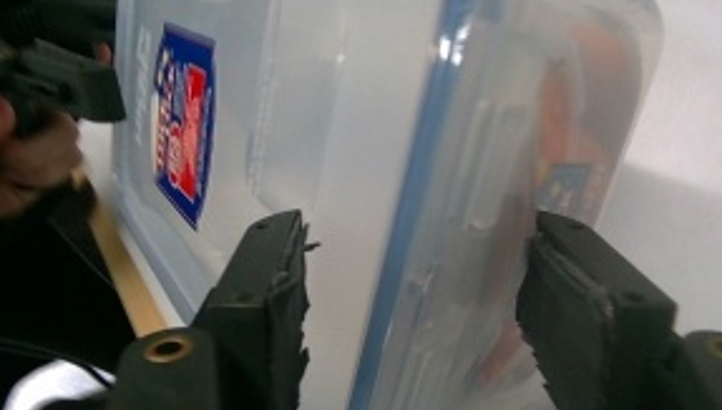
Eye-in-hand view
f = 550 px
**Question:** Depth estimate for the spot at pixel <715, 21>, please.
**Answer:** About 6.6 inches from the camera.

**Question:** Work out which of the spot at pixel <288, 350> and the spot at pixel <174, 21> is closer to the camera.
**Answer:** The nearer one is the spot at pixel <288, 350>.

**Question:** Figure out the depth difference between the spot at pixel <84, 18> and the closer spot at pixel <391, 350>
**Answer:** Approximately 6.9 inches.

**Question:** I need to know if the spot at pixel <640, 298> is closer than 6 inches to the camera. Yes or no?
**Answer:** Yes

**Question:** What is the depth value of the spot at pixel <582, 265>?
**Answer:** The spot at pixel <582, 265> sits about 3.1 inches away.

